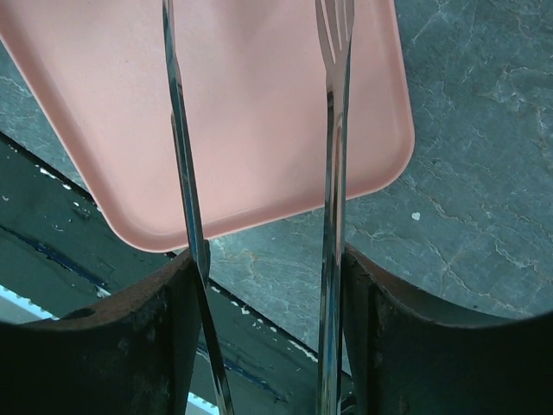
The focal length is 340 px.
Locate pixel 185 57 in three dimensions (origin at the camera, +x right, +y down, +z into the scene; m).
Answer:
(-0.056, -0.094, 0.210)

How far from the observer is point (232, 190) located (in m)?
0.246

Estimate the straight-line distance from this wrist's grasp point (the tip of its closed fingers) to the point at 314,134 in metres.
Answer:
0.108

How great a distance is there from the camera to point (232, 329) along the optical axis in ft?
0.986

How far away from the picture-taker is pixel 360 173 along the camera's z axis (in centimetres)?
23.9

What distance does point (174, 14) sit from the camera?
200mm

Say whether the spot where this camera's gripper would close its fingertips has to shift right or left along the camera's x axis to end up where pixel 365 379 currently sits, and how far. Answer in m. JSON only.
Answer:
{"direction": "right", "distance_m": 0.029}

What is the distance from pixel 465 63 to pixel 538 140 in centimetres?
7.9

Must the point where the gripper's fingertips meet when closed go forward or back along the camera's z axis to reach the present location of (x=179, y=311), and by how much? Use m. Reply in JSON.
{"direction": "back", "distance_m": 0.045}

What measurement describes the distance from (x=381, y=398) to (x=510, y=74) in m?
0.223

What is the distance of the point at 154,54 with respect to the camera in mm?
209

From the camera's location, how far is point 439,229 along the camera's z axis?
26.1 cm

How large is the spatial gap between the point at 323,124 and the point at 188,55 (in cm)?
9.6

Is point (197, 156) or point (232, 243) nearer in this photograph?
point (197, 156)

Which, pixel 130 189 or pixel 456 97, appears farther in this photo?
pixel 130 189

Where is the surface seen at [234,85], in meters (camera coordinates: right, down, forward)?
(-0.026, -0.079, 0.216)

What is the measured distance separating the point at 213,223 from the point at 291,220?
59 millimetres

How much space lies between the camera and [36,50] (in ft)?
0.680

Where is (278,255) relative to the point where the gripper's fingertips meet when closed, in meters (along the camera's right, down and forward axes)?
(0.005, 0.020, 0.121)

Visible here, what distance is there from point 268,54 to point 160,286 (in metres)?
0.166

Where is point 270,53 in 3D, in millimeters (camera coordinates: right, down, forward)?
(-3, -96, 208)

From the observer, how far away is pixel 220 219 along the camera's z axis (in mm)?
254

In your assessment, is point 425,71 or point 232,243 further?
point 232,243

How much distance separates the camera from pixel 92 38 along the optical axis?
0.205m

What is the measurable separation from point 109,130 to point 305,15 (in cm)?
14.7
